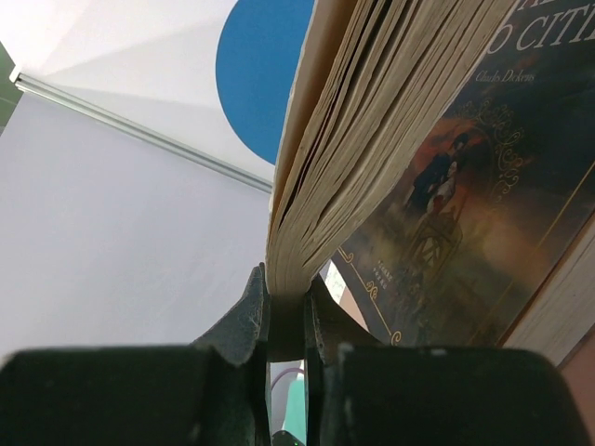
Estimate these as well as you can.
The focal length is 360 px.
When point <569, 229> and point <482, 101> are compared by distance to the camera, the closer is point <569, 229>.
The segment joining point <569, 229> and point <482, 101> has a length of eight centimetres.
The z-distance from the camera to point <577, 196> is ten centimetres.
Going straight from point <577, 196> to point <323, 320> covers eight centimetres.
In camera coordinates, point <519, 257> has a depth of eleven centimetres.
A straight line from point <464, 131> to point <519, 257> would be seven centimetres long.
